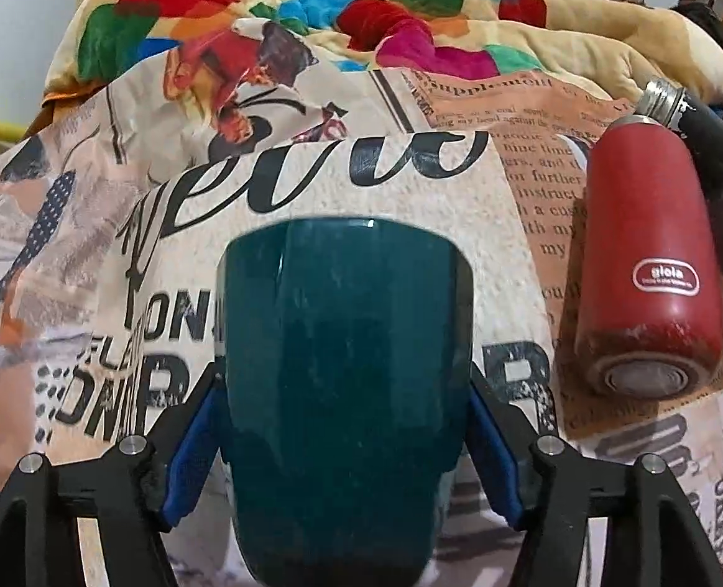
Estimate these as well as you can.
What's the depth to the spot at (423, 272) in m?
About 0.086 meters
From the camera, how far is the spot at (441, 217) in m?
About 0.171 meters
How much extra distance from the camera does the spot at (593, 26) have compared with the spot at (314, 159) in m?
About 0.232 meters
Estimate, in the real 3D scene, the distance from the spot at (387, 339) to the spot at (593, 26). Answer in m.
About 0.669 meters
